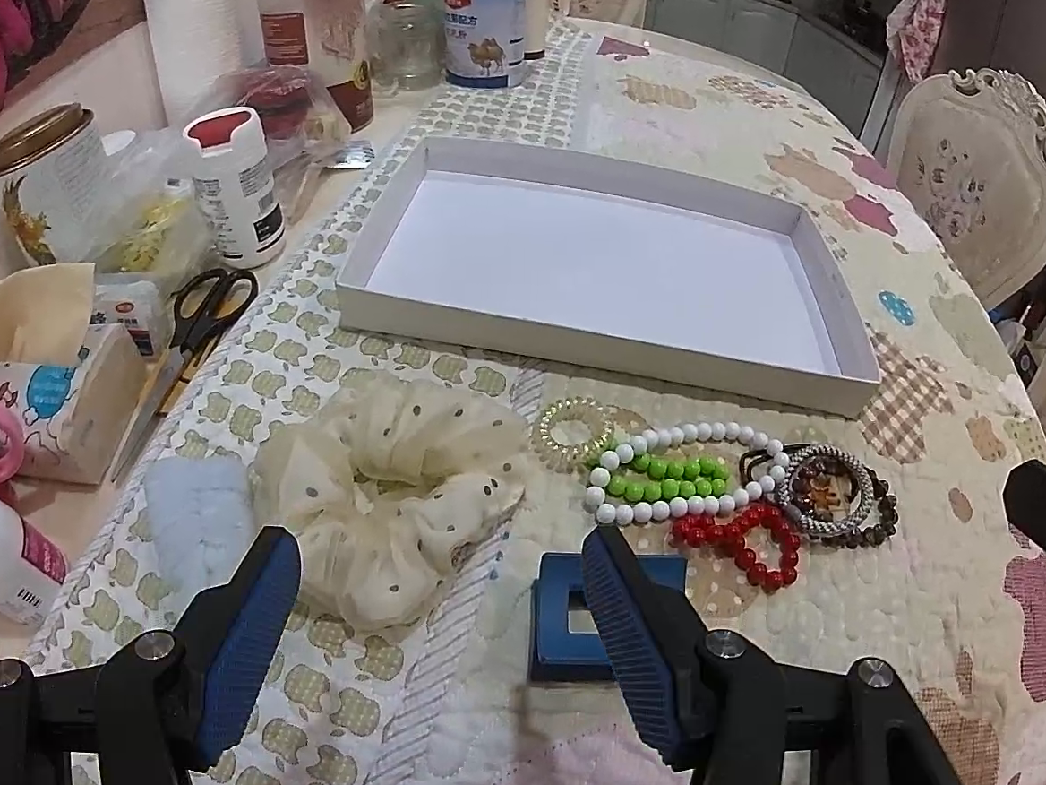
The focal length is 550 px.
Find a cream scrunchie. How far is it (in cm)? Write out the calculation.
Location: (389, 486)
Edge pixels: (309, 419), (468, 550)
Apparent span = sqrt((468 - 309)^2 + (550 - 419)^2) = 206 px
True span: about 8.9 cm
Distance from the camera = focal length * true span / apparent span = 550 * 8.9 / 206 = 23.8 cm
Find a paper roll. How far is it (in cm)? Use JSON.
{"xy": [190, 8], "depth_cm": 34.9}
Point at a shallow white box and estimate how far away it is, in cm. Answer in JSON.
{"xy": [583, 259], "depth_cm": 36.8}
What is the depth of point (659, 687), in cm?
7.0
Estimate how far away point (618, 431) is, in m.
0.282
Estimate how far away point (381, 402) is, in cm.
25.3
